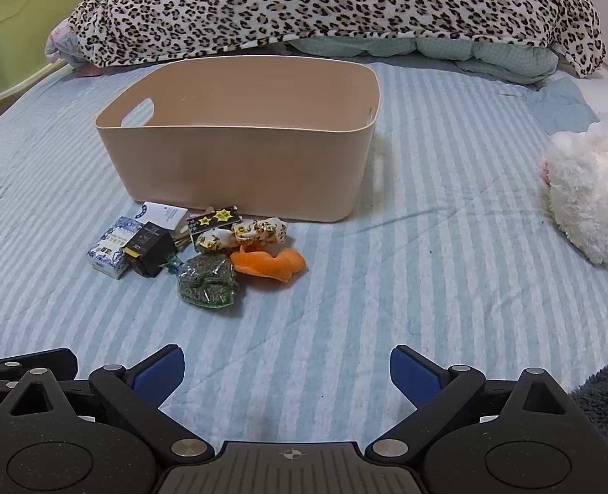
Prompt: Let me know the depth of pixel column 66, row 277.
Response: Approximately 0.305 m.

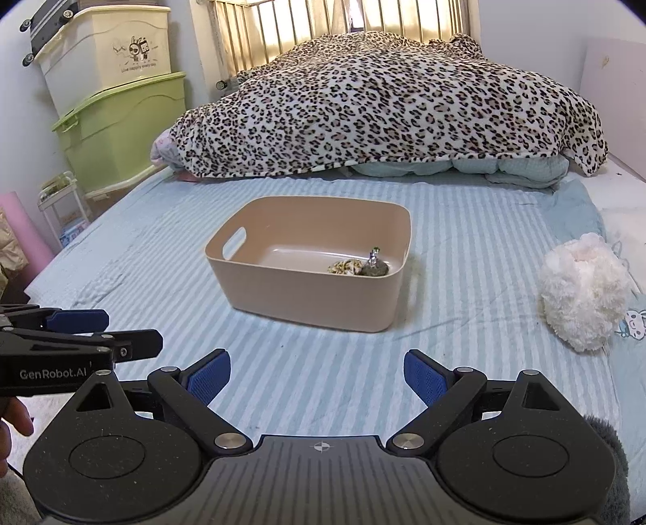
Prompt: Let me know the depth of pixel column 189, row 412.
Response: Approximately 0.067 m.

